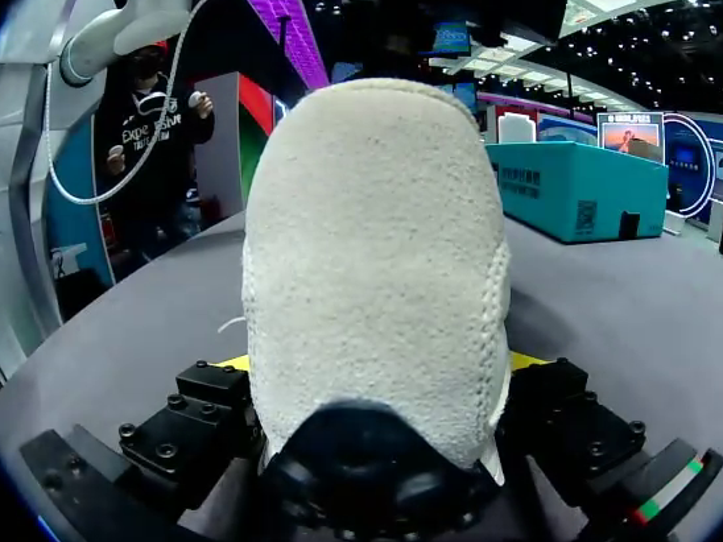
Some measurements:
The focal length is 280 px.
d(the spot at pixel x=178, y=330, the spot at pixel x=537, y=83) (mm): 8292
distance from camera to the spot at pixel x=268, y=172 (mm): 54
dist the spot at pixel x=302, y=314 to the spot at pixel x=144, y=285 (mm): 329
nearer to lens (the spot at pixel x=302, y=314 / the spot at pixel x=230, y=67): spot at pixel x=302, y=314
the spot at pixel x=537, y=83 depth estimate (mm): 4988
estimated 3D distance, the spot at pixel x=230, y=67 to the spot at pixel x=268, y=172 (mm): 5670
